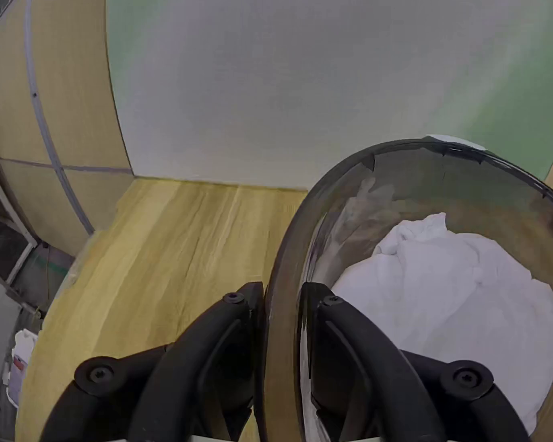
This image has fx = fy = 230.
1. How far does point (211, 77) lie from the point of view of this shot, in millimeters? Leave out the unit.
328
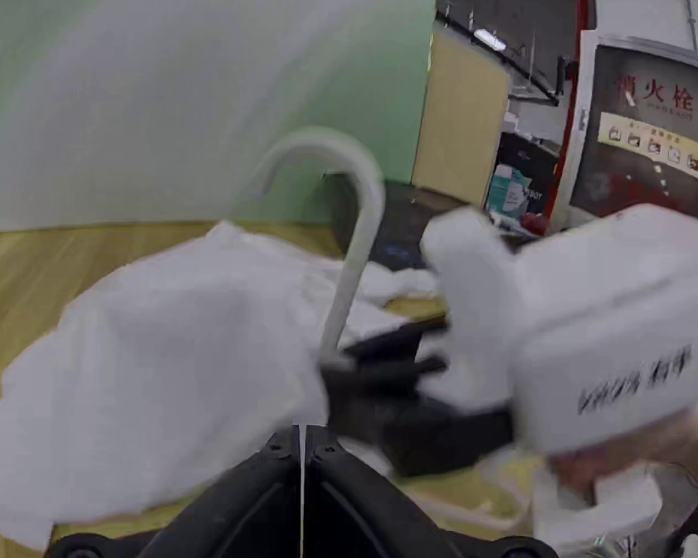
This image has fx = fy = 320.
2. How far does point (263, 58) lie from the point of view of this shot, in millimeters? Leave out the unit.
583
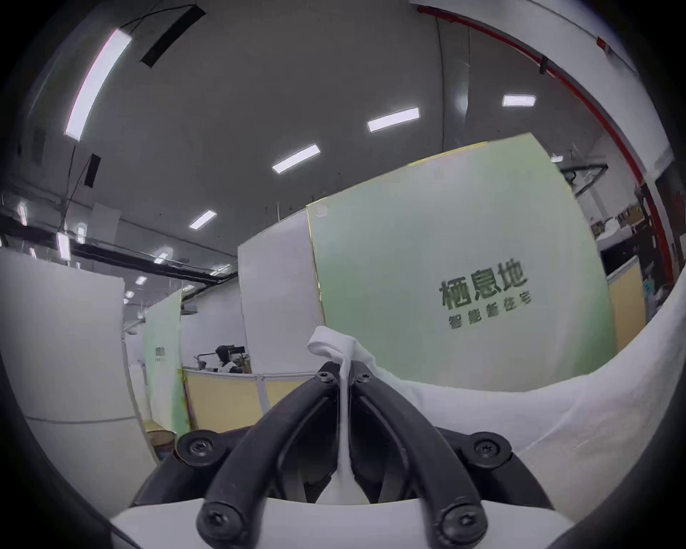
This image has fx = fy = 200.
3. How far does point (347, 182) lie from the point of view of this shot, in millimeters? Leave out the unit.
5313
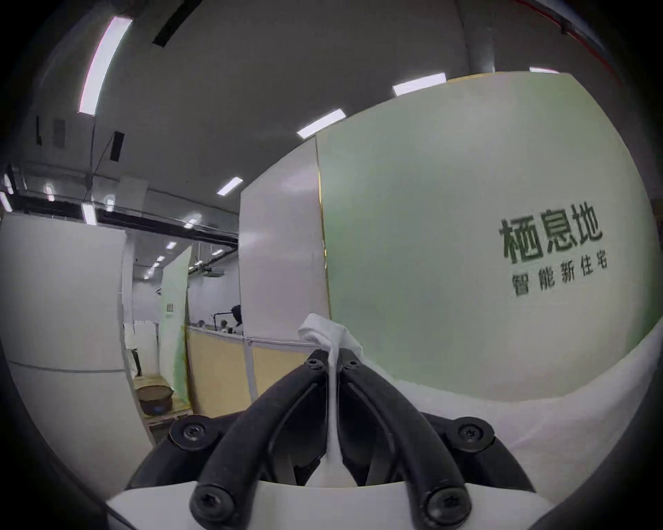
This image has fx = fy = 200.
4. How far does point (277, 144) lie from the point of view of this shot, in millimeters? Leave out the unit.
4136
